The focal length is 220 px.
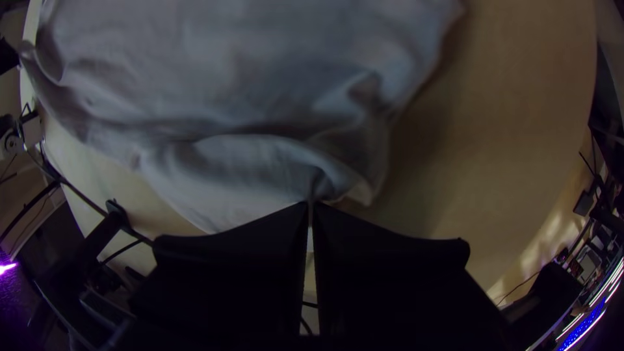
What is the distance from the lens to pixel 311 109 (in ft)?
0.443

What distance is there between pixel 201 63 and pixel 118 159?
0.134m

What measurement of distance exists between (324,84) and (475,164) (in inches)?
5.74

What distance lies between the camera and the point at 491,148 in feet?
0.483

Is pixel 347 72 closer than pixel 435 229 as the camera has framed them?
Yes

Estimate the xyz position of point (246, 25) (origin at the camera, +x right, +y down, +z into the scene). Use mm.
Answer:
(-41, -78, 123)

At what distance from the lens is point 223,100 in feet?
0.469

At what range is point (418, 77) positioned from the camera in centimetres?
12.0

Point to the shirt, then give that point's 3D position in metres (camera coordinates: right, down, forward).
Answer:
[214,84], at (-0.066, -0.044, 0.139)

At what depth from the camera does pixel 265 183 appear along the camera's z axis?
141 millimetres

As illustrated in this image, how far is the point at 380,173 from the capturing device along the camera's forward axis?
0.151 metres

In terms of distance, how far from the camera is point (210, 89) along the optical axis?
5.53 inches

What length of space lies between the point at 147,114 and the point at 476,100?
265 mm

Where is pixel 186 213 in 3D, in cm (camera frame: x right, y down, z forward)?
(-11.2, 5.9, 17.2)

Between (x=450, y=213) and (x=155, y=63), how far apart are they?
0.287m

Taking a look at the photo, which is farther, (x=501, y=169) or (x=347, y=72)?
(x=501, y=169)

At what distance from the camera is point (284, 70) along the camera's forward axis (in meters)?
0.134
